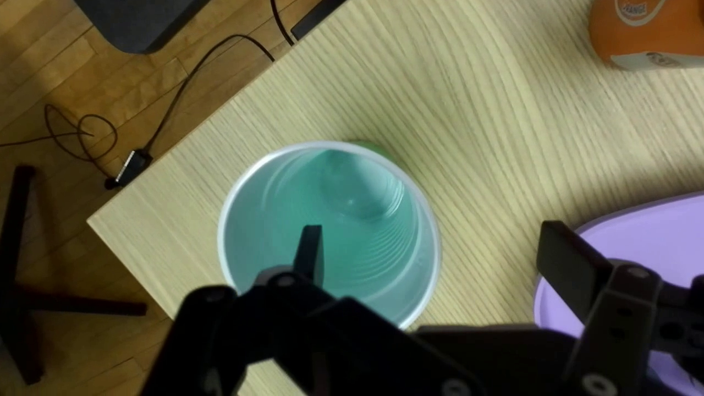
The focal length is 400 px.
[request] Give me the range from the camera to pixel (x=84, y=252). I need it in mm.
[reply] Close to 1188 mm.
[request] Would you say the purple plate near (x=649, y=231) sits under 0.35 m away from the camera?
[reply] yes
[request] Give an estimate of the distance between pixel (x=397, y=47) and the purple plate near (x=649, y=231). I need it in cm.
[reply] roughly 20.0 cm
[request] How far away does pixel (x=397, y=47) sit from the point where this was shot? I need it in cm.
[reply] Maybe 25.2 cm.
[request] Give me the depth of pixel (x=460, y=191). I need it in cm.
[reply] Estimated at 27.2 cm.
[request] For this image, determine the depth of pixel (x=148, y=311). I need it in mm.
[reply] Looks like 1200 mm.
